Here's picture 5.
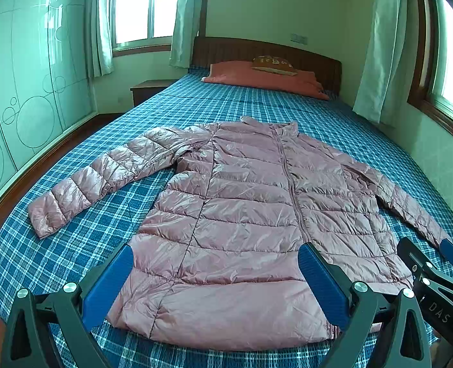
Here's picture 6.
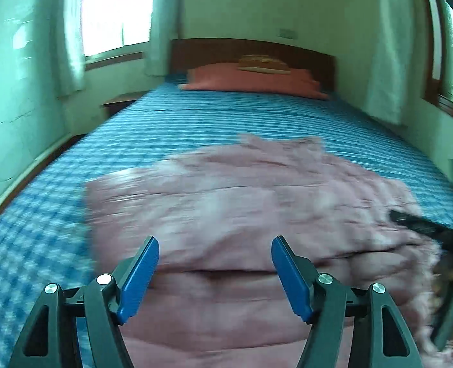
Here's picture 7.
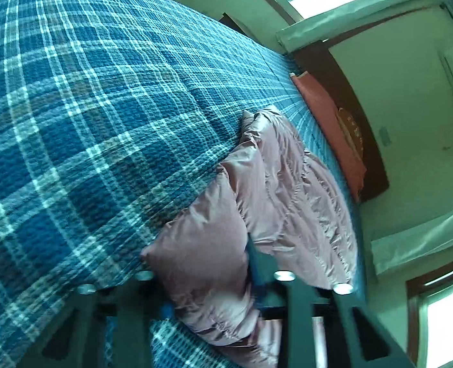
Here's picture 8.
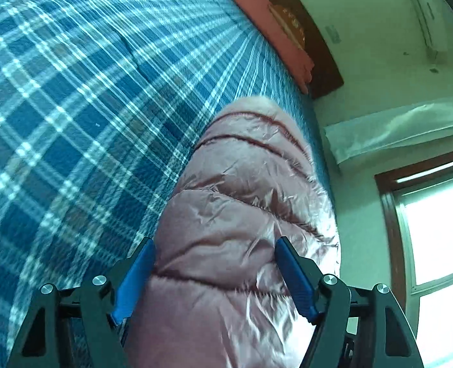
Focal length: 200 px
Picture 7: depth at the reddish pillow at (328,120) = 1.136 m
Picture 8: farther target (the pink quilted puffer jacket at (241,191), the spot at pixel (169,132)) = the spot at pixel (169,132)
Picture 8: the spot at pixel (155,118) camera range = 0.166 m
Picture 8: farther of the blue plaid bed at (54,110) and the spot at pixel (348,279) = the spot at pixel (348,279)
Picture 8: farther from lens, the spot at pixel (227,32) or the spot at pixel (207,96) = the spot at pixel (227,32)
